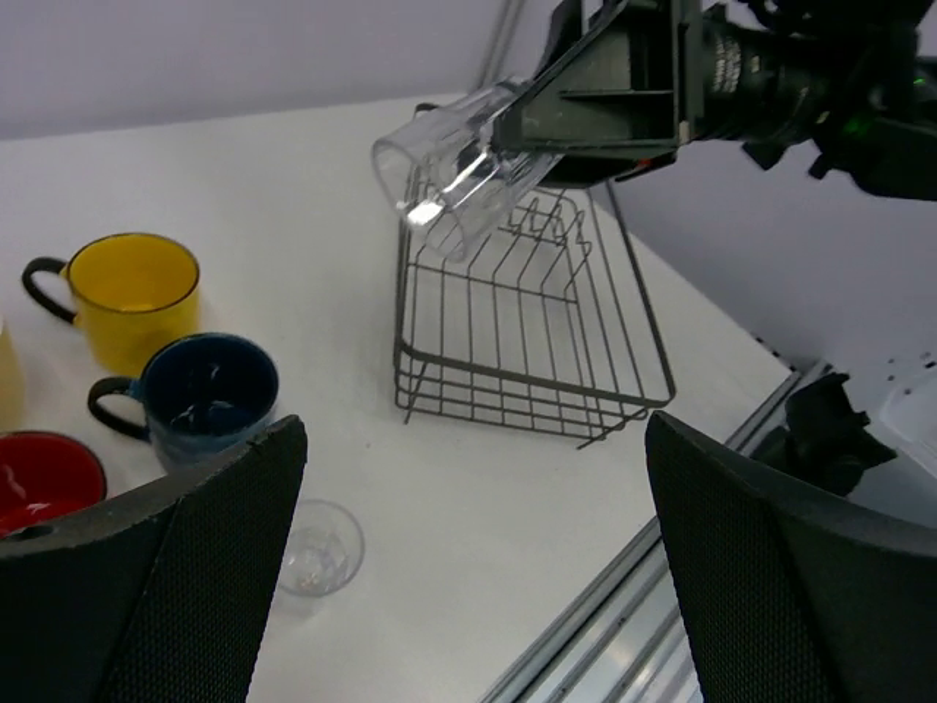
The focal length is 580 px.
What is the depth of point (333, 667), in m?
0.380
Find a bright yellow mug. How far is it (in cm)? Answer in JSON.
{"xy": [132, 279], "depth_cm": 47.0}
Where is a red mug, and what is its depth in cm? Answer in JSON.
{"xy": [50, 475], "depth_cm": 35.8}
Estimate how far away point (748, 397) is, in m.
0.706
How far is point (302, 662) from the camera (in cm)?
37.6
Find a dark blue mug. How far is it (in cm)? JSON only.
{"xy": [207, 388], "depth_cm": 44.2}
